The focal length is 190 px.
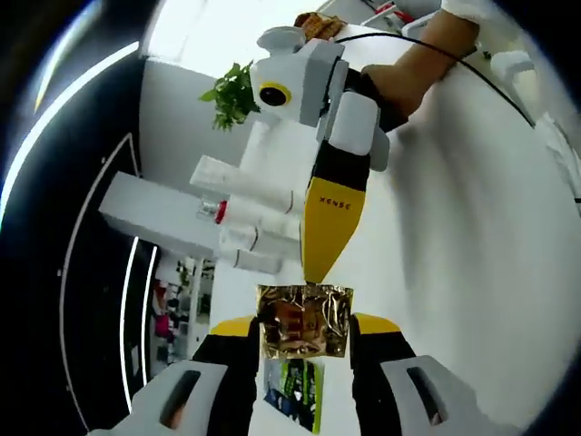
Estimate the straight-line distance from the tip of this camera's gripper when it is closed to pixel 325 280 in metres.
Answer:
0.116

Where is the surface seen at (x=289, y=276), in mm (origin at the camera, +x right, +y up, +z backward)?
(-16, -78, -307)

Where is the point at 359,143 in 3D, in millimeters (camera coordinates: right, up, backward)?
(32, 46, -93)

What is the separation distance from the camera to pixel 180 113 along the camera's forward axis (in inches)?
73.08

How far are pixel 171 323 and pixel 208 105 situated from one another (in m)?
4.347

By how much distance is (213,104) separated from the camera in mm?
1835

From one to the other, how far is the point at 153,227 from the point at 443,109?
2.920 m

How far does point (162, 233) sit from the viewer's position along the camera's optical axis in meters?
2.152

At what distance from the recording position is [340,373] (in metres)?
0.161

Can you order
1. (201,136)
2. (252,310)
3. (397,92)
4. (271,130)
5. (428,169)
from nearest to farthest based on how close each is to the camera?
(397,92) < (428,169) < (252,310) < (271,130) < (201,136)

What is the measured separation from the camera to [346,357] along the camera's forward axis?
0.544 feet

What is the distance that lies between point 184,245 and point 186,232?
0.741ft

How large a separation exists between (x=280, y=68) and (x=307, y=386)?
12.84 inches

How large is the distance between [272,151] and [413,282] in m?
0.622

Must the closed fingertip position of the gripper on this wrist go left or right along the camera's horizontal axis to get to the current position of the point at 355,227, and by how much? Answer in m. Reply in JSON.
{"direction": "right", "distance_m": 0.033}

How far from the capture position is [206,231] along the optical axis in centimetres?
252.7

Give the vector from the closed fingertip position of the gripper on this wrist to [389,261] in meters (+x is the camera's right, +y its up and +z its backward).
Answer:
(0.089, 0.020, -0.042)

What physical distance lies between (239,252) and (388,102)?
295 mm

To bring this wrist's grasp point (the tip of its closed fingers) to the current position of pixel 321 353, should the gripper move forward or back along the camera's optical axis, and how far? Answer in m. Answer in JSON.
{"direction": "back", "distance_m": 0.025}

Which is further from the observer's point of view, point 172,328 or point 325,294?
point 172,328

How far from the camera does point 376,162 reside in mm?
120

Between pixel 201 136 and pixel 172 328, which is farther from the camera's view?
pixel 172 328

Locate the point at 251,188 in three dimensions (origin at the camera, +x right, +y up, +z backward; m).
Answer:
(-0.069, 0.058, -0.266)

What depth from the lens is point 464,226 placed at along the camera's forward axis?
11.1 centimetres

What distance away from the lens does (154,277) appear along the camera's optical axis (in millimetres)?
3473

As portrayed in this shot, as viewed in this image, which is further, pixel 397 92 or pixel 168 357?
pixel 168 357

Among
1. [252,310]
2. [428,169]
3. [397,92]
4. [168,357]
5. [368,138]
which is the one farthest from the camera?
[168,357]
